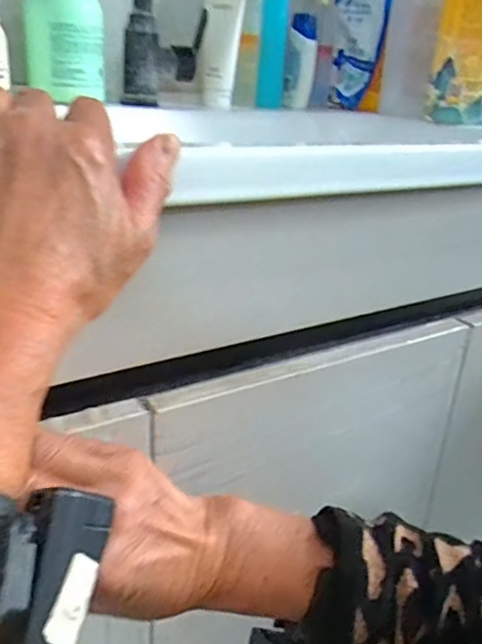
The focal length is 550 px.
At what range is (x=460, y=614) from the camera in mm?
285

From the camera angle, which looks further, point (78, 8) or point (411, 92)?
point (411, 92)

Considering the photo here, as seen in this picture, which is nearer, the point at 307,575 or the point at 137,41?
the point at 307,575

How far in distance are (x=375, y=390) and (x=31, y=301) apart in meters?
0.342

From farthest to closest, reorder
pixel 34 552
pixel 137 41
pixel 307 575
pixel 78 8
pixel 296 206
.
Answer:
pixel 137 41, pixel 78 8, pixel 296 206, pixel 307 575, pixel 34 552

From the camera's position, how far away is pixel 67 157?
0.224 metres

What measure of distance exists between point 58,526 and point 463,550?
0.217 m

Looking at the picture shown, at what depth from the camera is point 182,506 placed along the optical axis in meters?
0.297

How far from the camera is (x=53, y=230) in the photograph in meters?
0.219

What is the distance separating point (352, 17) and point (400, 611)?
2.556 feet

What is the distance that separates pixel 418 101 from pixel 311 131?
0.144m

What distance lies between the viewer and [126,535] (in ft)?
0.823

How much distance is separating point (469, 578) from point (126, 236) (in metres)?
0.245

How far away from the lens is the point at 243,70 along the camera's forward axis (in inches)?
29.10

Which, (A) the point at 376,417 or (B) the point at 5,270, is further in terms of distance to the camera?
(A) the point at 376,417

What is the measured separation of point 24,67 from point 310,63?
391 mm

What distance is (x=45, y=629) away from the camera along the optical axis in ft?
0.634

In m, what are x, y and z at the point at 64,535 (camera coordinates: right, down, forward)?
(-0.064, 0.077, 0.206)

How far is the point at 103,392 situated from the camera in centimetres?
35.6

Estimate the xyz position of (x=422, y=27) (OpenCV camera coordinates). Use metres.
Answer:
(0.245, -0.397, 0.719)

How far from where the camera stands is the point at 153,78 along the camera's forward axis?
657mm

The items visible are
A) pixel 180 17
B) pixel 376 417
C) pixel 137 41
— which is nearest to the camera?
pixel 376 417

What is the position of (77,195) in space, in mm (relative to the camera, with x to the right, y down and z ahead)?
(-67, -52, 225)
